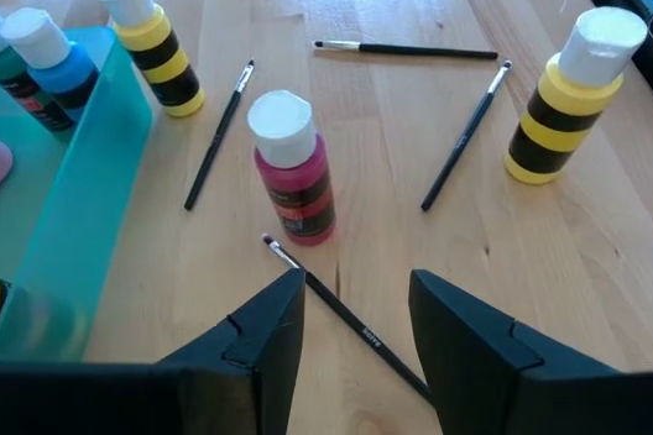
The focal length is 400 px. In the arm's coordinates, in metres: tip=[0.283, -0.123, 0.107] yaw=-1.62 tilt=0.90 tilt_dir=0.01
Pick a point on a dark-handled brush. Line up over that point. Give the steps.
Dark-handled brush: pixel (340, 314)
Spot straight below the gripper: (357, 369)
Offset right in the image ≈ -0.007 m
Offset up in the image ≈ 0.029 m
Image right, in the arm's axes = (cos(yaw), sin(yaw)) = (cos(-1.62), sin(-1.62)) = (-0.049, -0.999)
Image up, in the arm's axes = (-sin(yaw), cos(yaw)) = (0.999, -0.049)
Move = offset right × image right + offset up × image up = -0.007 × (-0.049, -0.999) + 0.029 × (0.999, -0.049) = (0.029, 0.006) m
Target = tip + move = (0.283, -0.123) + (0.029, 0.006) = (0.312, -0.117) m
Length of the move = √(0.029² + 0.006²) = 0.030 m
Lined up to begin with (within 0.02 m)? 0.030 ≥ 0.02, so no
